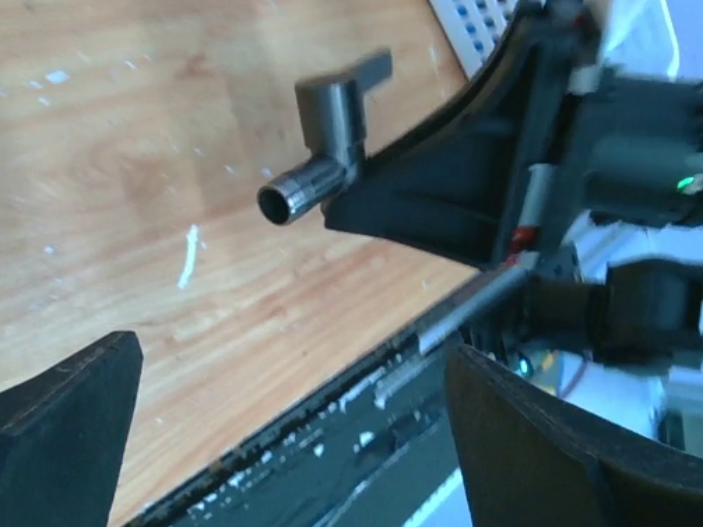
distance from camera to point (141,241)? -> about 293 mm
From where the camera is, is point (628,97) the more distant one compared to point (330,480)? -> no
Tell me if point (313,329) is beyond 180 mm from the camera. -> yes
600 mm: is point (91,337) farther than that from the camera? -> no
